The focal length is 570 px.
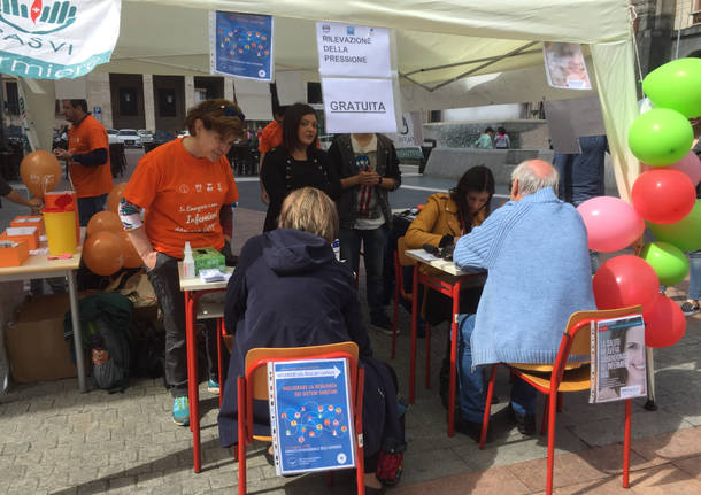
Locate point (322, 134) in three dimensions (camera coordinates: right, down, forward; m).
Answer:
(-0.90, -3.59, 18.16)

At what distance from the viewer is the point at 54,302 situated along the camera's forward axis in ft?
12.8

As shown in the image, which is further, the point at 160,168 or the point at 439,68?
the point at 439,68

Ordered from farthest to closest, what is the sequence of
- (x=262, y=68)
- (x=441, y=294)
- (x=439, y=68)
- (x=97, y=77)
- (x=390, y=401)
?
(x=97, y=77) → (x=439, y=68) → (x=441, y=294) → (x=262, y=68) → (x=390, y=401)

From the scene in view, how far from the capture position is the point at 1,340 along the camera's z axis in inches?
137

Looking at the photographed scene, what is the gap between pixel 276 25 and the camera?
4328 millimetres

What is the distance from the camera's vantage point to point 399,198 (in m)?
12.8

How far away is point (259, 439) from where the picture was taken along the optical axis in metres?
2.13

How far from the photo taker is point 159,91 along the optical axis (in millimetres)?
49312

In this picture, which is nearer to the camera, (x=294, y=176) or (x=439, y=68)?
(x=294, y=176)

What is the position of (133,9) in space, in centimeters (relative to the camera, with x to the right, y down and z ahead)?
(-152, -167, 399)

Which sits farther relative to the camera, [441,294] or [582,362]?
[441,294]

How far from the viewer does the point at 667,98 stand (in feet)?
9.66

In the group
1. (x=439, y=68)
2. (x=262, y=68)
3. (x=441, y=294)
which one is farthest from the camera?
(x=439, y=68)

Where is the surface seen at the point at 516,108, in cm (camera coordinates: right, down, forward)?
(562, -471, 1928)

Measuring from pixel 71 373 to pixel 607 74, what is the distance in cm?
368

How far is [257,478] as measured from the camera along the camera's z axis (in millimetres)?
2639

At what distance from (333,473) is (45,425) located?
1.63 m

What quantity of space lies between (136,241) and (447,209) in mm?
1898

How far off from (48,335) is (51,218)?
2.45 feet

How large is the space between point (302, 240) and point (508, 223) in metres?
0.98

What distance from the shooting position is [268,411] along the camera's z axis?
2135 mm

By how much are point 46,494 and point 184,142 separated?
176 centimetres
